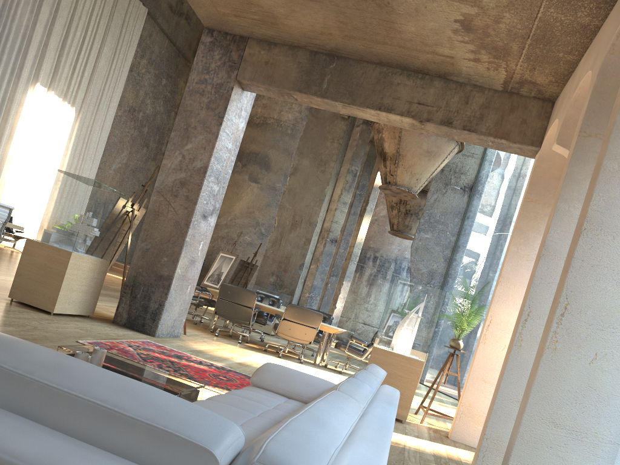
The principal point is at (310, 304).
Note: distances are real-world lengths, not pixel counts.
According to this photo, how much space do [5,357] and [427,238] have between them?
39.2 ft

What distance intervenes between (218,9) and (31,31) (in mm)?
10354

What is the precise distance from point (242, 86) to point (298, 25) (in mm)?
1146

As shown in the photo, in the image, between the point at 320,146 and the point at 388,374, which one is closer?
the point at 388,374

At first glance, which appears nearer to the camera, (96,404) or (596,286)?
(96,404)

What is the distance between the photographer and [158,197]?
6610 millimetres

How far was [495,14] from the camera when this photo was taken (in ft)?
15.2

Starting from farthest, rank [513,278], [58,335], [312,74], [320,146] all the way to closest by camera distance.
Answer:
[320,146] > [312,74] > [513,278] > [58,335]

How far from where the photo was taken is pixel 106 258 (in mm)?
53048

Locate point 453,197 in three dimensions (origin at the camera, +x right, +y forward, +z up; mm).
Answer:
(3315, 12266, 2475)

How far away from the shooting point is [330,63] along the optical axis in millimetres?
6292

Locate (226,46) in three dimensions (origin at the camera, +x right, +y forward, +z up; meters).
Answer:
(-1.03, 6.56, 3.18)

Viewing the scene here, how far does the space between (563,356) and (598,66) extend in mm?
2415

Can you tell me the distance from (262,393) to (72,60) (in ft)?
51.2

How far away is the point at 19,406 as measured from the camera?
917 millimetres

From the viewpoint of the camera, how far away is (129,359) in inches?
139

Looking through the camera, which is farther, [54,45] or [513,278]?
[54,45]

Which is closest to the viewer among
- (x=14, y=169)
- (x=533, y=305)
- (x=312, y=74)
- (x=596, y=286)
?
(x=596, y=286)

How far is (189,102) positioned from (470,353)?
2123cm

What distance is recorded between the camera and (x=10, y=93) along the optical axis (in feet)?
44.7

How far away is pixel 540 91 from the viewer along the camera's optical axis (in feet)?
18.6

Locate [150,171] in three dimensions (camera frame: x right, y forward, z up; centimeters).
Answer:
(-628, 2096, 525)

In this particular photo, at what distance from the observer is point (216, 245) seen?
2074 centimetres
